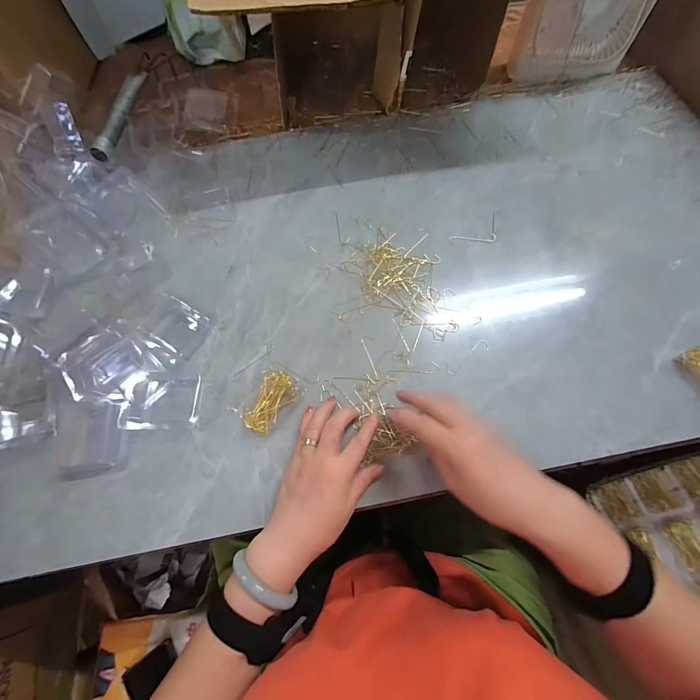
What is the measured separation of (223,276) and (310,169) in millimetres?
233

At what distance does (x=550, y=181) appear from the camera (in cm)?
50.4

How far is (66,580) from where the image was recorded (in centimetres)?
60.3

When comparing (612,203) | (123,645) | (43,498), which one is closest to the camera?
(43,498)

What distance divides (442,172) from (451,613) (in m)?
0.557

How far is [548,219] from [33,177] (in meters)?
0.735

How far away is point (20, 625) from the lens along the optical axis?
1.739ft

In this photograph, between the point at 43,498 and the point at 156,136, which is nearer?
the point at 43,498

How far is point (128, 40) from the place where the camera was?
0.726m

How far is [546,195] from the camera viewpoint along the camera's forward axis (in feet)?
1.617

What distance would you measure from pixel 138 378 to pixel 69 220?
0.864 ft

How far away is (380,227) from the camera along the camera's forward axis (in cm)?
48.0

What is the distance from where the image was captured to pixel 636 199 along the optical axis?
0.479m

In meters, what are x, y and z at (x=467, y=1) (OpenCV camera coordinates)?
(0.220, -0.656, 0.617)

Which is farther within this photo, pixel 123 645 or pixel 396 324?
pixel 123 645

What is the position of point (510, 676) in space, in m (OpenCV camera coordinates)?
(0.102, 0.208, 0.209)

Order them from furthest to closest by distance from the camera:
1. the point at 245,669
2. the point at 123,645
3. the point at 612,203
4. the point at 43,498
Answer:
the point at 123,645
the point at 612,203
the point at 43,498
the point at 245,669

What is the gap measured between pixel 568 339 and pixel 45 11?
3.406 feet

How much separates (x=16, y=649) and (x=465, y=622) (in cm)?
72.5

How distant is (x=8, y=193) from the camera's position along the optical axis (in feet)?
1.559

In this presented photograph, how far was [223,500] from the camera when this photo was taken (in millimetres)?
351

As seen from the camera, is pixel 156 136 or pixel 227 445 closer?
pixel 227 445

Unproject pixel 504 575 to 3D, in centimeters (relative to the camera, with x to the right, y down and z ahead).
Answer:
(21.2, 30.8, 44.9)
